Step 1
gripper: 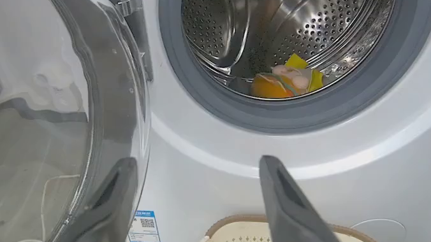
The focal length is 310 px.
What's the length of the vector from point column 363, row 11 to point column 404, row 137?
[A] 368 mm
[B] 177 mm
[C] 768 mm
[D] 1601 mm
[A]
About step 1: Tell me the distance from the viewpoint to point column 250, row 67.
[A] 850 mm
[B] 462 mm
[A]
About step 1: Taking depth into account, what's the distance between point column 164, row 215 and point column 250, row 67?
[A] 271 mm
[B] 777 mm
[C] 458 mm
[C]
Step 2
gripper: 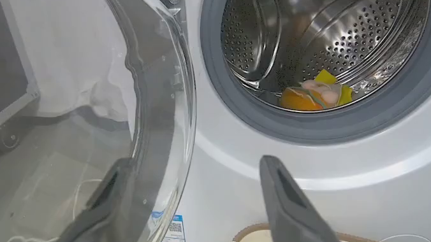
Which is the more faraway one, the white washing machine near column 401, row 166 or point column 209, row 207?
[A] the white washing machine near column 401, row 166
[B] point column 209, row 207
[B]
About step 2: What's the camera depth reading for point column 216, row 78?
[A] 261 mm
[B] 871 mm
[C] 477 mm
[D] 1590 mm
[C]
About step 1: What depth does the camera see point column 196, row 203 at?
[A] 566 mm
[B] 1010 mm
[A]
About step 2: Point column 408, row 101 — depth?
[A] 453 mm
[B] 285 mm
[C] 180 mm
[A]
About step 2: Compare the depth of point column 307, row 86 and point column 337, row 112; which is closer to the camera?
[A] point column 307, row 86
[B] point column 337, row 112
[B]
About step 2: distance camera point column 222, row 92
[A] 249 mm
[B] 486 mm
[B]
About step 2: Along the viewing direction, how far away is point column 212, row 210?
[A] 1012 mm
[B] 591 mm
[B]
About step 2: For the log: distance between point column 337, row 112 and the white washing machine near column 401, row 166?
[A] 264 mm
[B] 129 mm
[B]
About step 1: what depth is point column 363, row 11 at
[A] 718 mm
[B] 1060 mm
[A]
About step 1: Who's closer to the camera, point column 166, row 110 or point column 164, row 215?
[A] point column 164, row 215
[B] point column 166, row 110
[B]
